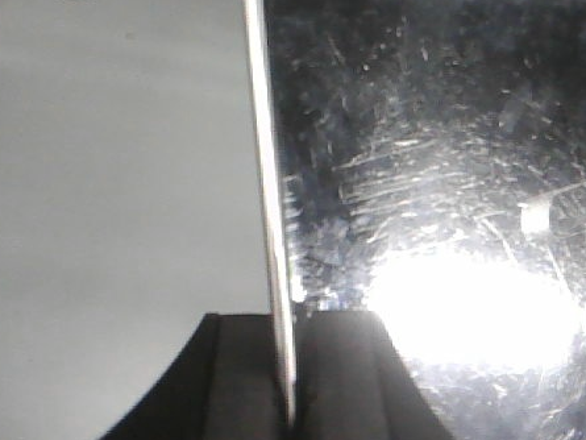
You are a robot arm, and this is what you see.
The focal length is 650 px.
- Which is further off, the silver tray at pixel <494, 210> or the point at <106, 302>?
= point at <106, 302>
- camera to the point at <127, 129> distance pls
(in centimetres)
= 179
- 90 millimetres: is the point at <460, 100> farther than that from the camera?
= Yes
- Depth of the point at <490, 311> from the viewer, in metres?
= 0.16
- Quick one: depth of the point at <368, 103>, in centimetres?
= 16
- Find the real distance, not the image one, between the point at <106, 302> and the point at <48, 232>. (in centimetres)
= 24
